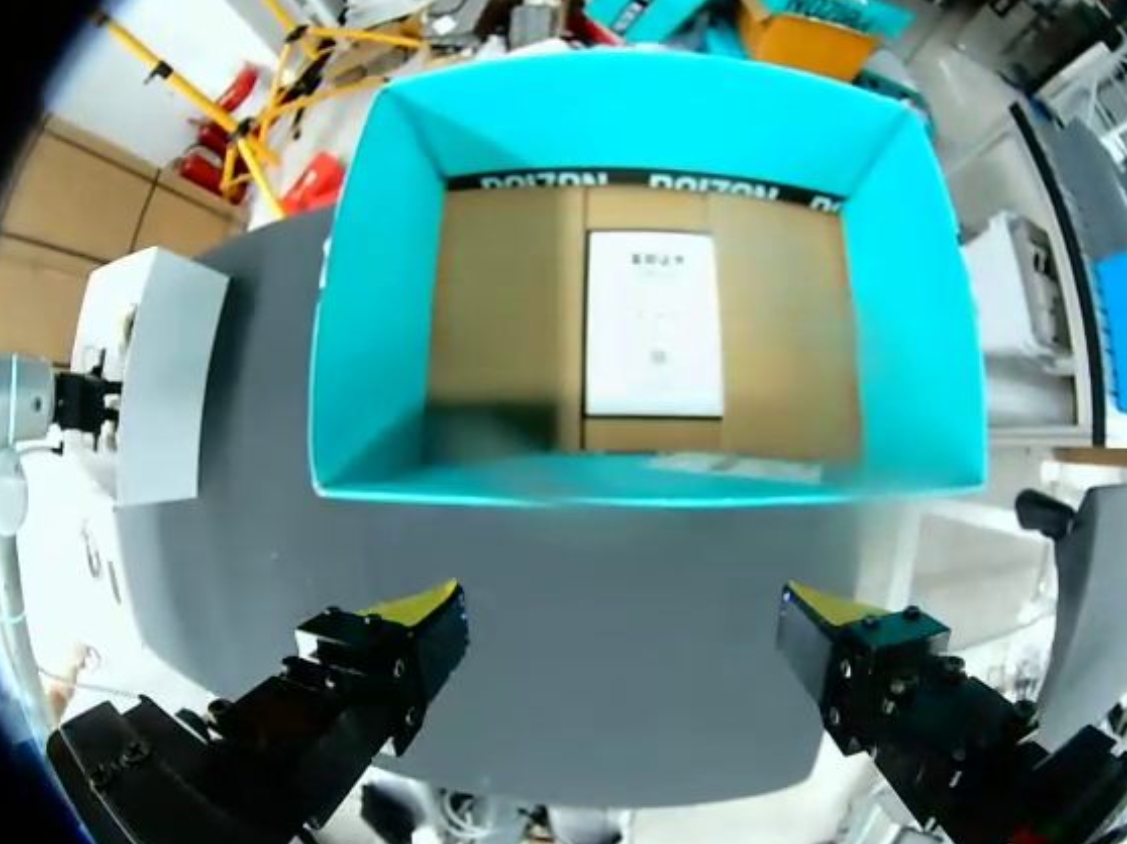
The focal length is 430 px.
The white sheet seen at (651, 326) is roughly 11.2 cm across.
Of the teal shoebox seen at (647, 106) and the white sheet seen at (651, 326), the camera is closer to the teal shoebox.
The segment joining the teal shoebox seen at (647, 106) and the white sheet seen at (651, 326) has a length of 18.2 cm.
